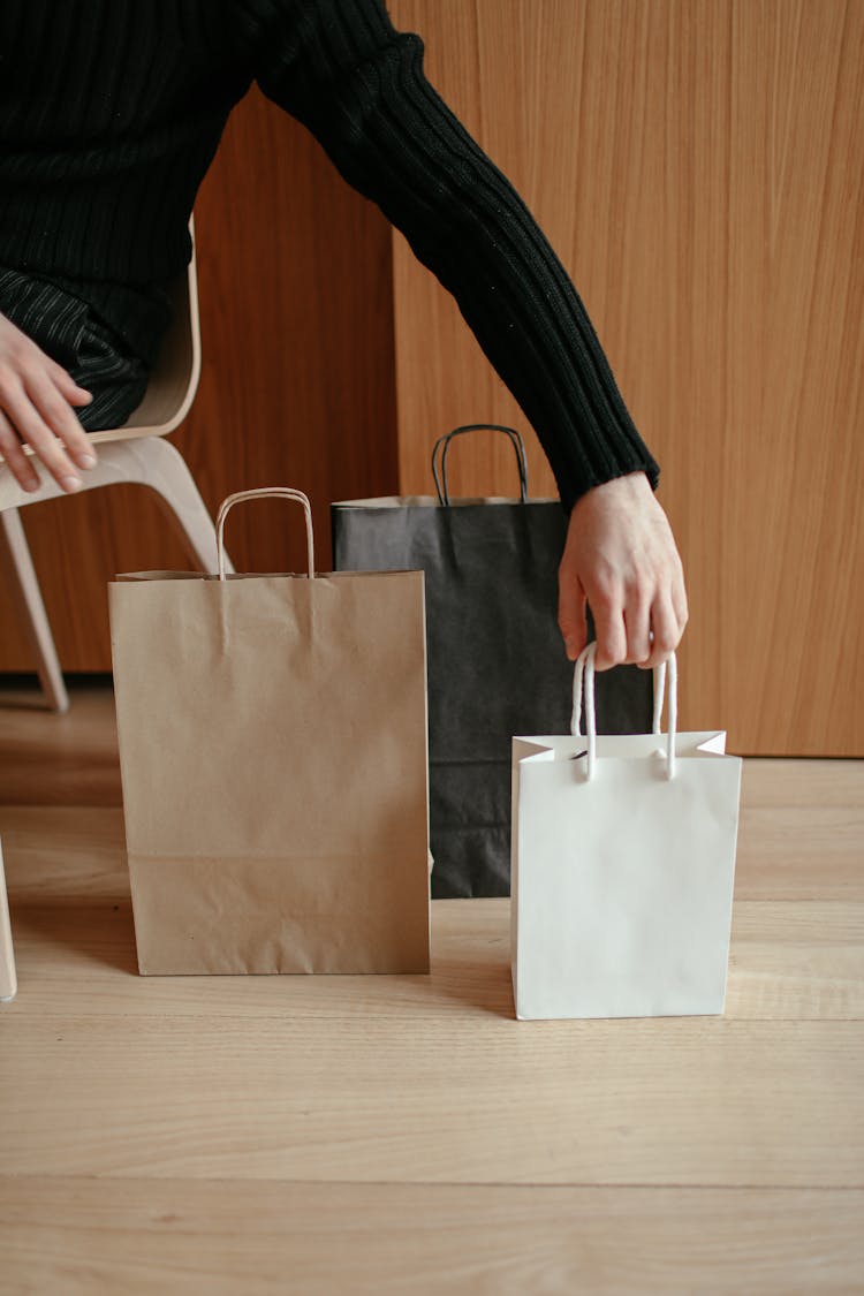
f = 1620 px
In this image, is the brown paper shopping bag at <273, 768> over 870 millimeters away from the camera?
Yes.
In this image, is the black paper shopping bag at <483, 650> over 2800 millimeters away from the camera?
No.
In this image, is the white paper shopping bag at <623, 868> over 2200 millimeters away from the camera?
No.
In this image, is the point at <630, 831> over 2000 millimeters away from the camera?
No.
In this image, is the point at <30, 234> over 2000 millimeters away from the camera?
No.
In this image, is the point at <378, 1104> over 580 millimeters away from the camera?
Yes.
